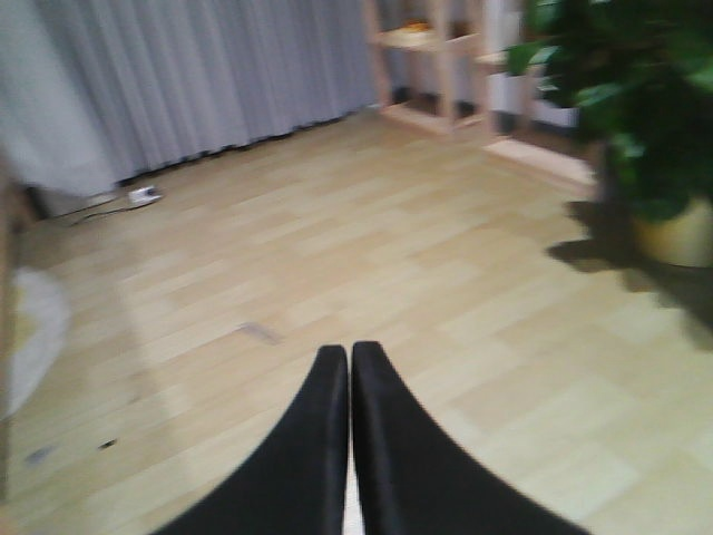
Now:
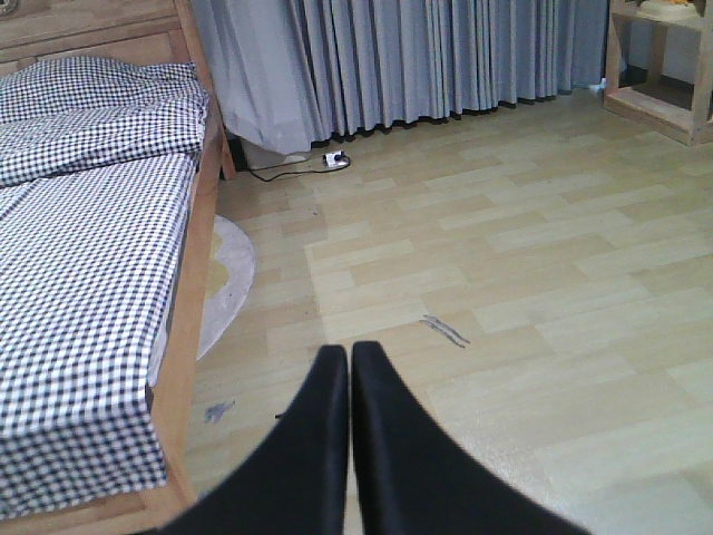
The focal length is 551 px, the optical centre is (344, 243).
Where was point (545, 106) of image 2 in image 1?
[336, 126]
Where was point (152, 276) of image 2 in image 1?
out of view
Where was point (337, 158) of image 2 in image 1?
[146, 194]
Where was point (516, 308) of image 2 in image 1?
[320, 301]
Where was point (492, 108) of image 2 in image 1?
[291, 132]
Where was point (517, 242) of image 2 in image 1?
[319, 246]
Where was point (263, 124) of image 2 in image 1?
[59, 169]
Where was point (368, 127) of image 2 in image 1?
[174, 161]
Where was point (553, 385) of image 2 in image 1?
hidden
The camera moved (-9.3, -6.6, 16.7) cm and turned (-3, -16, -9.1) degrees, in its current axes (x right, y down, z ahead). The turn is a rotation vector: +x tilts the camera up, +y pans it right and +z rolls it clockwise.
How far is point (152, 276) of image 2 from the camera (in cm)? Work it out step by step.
Match in image 1: out of view, so can't triangulate
Depth by eye ≈ 108.8 cm
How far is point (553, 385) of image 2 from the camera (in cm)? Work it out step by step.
Match in image 1: hidden, so can't triangulate
Depth by eye ≈ 132.8 cm
